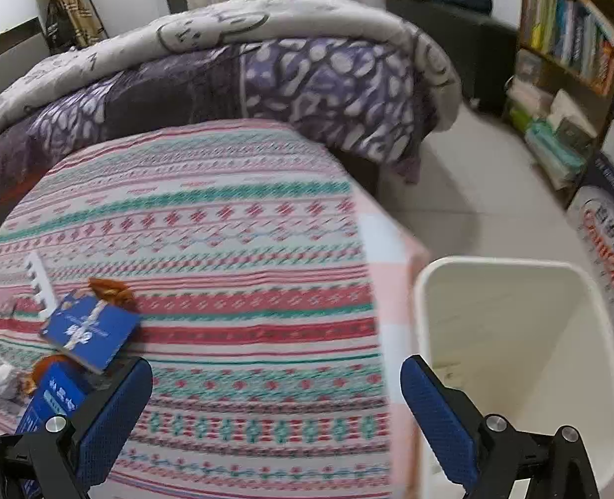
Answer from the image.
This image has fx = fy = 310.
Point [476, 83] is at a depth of 89.1 centimeters.
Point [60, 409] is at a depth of 13.6 centimeters.
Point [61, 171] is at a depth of 40.3 centimeters.
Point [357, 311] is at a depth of 21.6 centimeters.
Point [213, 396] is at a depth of 18.2 centimeters.
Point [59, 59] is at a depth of 113.4 centimeters.
